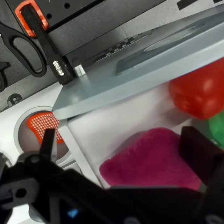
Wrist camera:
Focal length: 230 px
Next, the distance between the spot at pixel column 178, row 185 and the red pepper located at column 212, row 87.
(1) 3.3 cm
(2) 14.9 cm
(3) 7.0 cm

3

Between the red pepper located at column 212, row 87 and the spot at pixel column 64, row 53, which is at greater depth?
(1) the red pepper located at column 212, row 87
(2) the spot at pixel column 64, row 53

2

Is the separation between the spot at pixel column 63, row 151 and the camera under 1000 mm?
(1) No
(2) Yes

2

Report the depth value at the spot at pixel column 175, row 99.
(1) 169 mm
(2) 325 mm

1

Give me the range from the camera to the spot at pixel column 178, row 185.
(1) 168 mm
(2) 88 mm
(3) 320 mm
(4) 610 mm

1

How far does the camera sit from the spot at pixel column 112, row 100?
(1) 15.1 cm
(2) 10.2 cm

1

